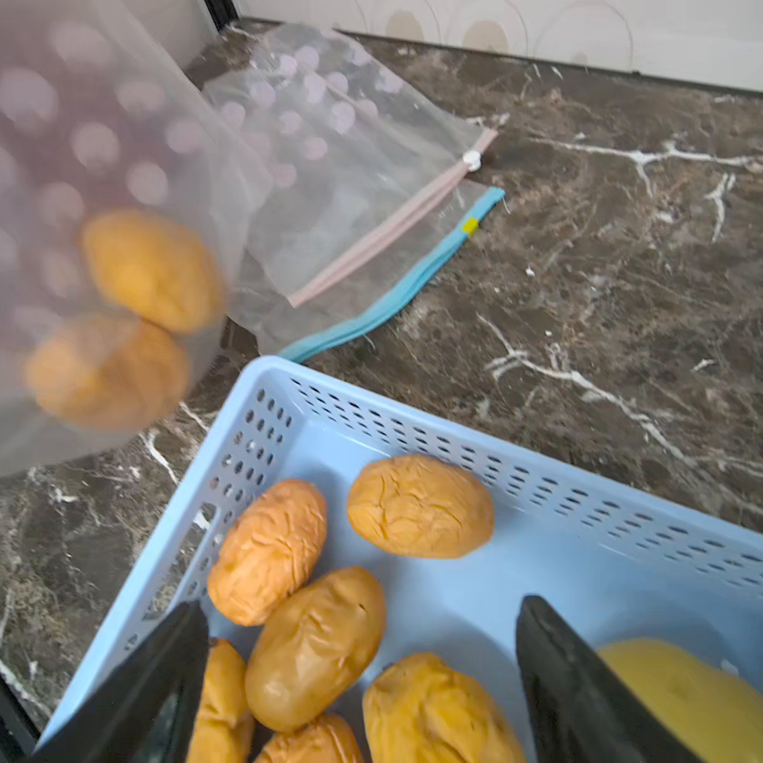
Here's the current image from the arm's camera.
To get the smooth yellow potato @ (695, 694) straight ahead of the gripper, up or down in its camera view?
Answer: down
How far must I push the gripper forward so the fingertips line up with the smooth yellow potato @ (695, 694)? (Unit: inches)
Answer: 2.0 in
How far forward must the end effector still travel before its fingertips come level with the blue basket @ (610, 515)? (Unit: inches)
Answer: 4.4 in
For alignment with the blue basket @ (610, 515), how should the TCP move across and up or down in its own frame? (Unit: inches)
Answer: 5.2 in right, 2.9 in down
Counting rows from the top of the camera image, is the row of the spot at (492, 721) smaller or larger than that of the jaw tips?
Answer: larger
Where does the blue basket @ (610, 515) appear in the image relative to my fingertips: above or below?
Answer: above
